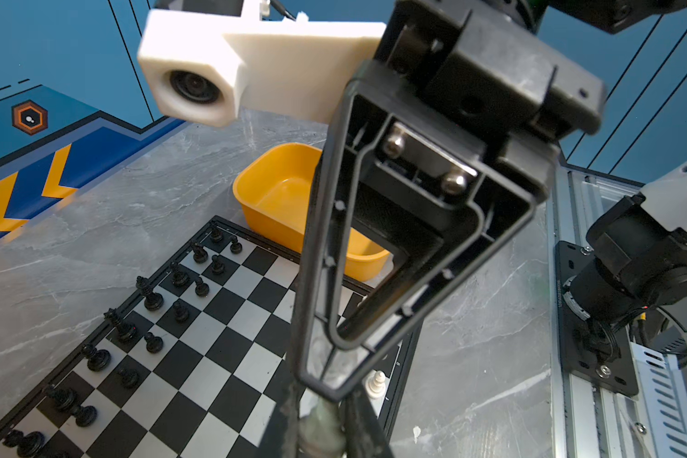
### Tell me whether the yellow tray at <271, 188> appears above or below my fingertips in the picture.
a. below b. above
b

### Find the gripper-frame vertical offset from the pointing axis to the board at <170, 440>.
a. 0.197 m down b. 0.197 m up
a

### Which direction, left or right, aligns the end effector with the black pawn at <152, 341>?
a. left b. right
a

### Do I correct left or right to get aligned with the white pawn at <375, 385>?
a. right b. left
a

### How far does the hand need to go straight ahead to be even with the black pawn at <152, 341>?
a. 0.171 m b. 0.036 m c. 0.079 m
a

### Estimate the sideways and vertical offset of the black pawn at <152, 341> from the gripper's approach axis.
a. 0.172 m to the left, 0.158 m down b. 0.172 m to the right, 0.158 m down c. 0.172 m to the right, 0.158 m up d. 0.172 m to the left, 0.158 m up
a

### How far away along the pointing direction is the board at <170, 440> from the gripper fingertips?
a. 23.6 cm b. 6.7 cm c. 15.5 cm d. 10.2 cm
d

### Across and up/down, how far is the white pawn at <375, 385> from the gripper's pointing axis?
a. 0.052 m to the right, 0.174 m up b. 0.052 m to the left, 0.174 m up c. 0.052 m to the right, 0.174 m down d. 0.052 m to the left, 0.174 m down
c

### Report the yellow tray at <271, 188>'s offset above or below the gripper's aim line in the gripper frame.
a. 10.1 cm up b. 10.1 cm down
b

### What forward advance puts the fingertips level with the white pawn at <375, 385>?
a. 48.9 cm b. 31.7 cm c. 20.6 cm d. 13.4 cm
d

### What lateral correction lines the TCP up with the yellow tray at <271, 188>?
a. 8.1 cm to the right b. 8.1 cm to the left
b

